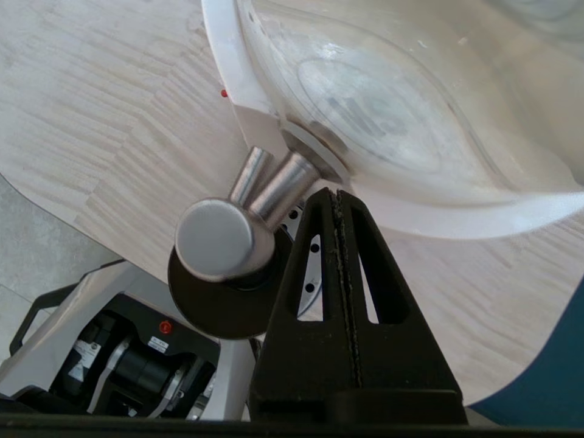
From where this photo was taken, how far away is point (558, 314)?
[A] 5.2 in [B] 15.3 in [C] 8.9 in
[B] 15.3 in
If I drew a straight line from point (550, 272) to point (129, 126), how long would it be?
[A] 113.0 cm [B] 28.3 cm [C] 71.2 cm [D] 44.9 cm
[D] 44.9 cm
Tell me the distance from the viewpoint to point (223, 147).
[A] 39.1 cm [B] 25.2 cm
[A] 39.1 cm
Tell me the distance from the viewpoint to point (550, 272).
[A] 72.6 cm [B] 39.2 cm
[B] 39.2 cm
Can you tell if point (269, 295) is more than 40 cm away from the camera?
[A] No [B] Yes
[A] No
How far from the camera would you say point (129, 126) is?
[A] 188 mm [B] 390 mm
[B] 390 mm
